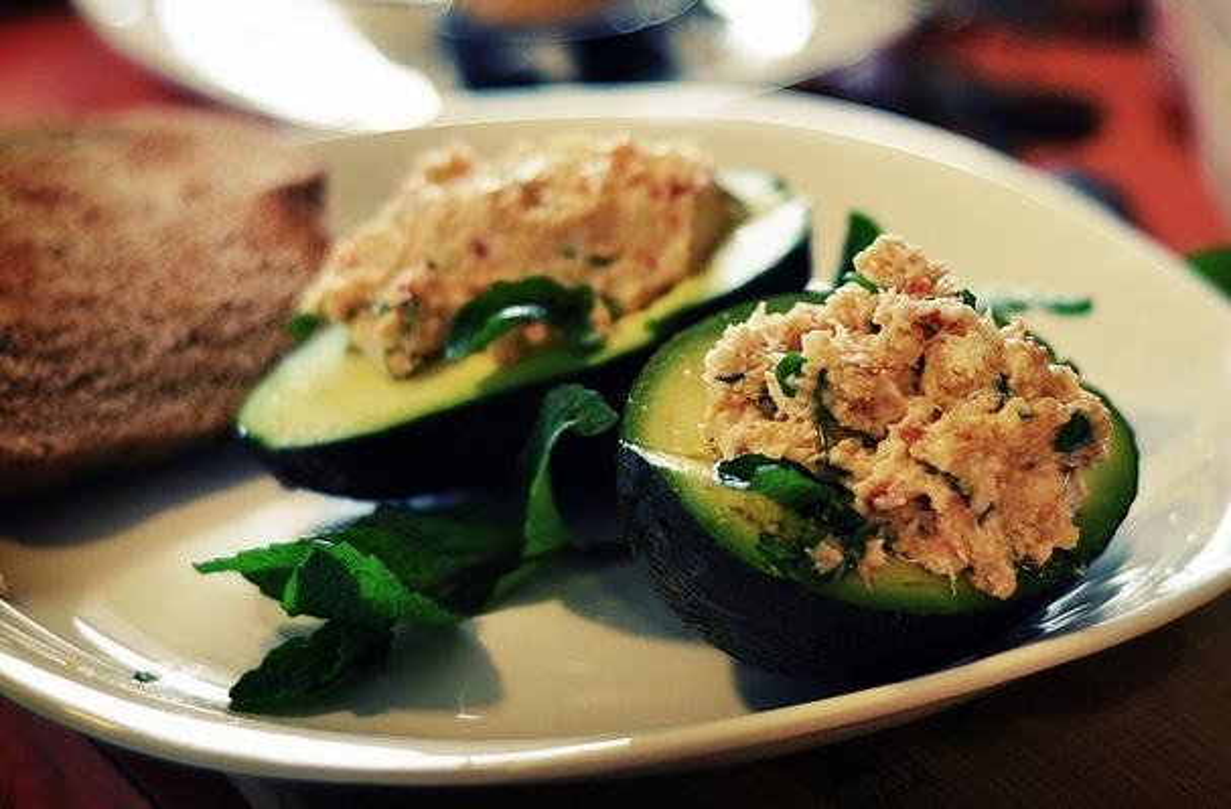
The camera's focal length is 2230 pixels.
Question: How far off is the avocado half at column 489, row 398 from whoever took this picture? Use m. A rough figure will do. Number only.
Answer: 0.36

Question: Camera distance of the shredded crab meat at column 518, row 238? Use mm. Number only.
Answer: 367

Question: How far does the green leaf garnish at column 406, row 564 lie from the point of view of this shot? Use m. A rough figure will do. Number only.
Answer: 0.35

